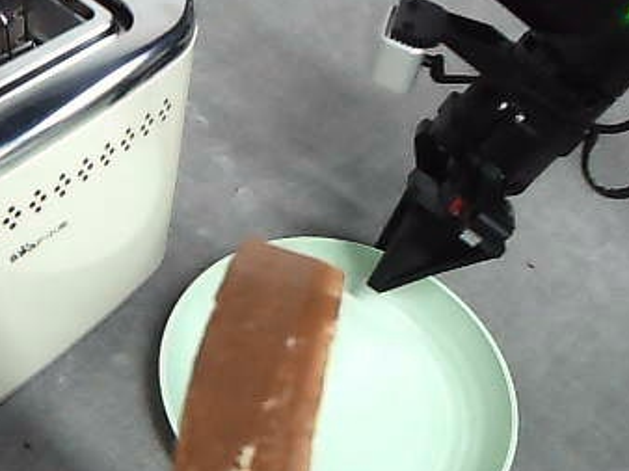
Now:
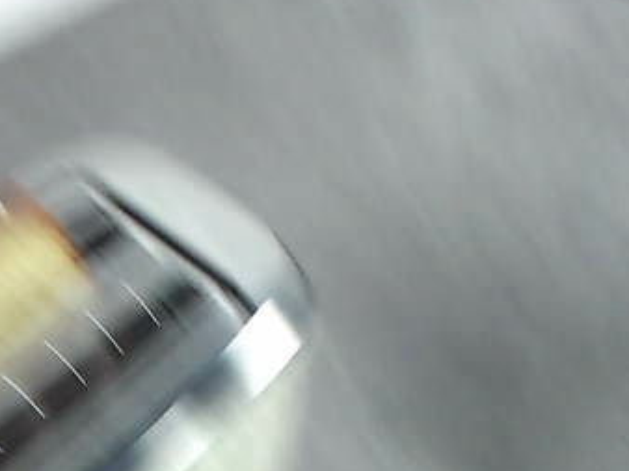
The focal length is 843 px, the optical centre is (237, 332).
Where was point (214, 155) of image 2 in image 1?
out of view
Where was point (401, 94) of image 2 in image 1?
out of view
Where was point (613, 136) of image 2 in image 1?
out of view
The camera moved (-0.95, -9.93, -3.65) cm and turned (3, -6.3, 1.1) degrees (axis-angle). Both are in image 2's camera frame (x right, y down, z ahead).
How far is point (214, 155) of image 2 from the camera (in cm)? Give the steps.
In image 1: out of view, so can't triangulate
Depth ≈ 75.2 cm
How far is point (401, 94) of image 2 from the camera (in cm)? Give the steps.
In image 1: out of view, so can't triangulate
Depth ≈ 81.9 cm
